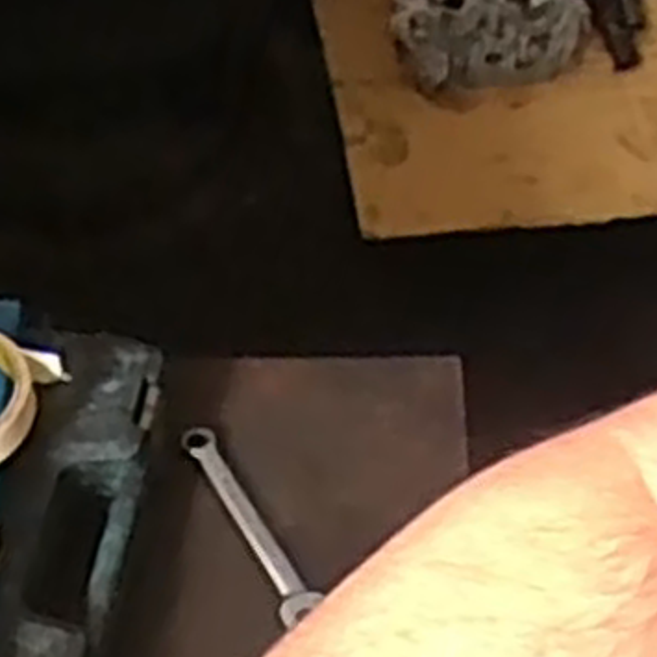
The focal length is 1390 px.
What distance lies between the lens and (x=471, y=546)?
31.4 centimetres

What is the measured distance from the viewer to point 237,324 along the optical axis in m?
2.24

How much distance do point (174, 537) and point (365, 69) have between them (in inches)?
49.41

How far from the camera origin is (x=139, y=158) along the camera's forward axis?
2.09m

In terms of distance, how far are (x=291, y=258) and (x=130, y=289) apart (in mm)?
256

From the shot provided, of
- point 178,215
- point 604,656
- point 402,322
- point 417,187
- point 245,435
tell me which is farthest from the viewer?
point 402,322

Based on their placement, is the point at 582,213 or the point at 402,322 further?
the point at 402,322

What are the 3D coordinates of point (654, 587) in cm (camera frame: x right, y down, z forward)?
(7.5, 5.9, 31.5)

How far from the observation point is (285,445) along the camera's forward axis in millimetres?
800

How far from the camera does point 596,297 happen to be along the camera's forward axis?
2381mm

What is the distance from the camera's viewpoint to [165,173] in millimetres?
2091

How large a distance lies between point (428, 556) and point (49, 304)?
1909 mm

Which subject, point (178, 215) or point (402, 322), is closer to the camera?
point (178, 215)

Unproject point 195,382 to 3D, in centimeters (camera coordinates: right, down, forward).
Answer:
(-7.9, 3.2, 82.5)

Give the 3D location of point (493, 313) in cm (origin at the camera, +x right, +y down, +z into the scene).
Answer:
(28.6, -2.5, 240.9)

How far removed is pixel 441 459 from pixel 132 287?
1.45 meters

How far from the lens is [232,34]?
2.42m

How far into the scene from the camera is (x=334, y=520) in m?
0.76

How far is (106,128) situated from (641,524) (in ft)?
6.00

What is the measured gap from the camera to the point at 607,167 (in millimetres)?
1788

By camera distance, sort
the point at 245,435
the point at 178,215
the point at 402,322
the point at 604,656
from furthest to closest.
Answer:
the point at 402,322, the point at 178,215, the point at 245,435, the point at 604,656

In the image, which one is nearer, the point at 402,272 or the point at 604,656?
the point at 604,656

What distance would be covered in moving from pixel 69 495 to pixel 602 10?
4.528 feet
